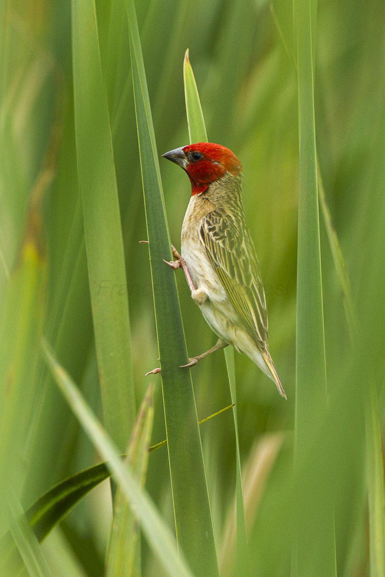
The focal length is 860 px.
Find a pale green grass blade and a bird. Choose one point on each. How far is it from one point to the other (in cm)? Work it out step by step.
Pale green grass blade: at (193, 104), depth ≈ 30.0 cm
Bird: at (223, 254), depth ≈ 35.4 cm
Gap in the image plane ≈ 5.1 cm
Depth gap = 35.4 - 30.0 = 5.4 cm
Distance = √(gap in the image plane² + depth gap²) = √(5.1² + 5.4²) = 7.4 cm
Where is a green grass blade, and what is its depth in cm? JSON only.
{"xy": [199, 137], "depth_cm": 30.4}
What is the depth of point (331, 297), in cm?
35.9
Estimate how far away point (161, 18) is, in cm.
31.6
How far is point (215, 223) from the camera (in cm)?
36.1
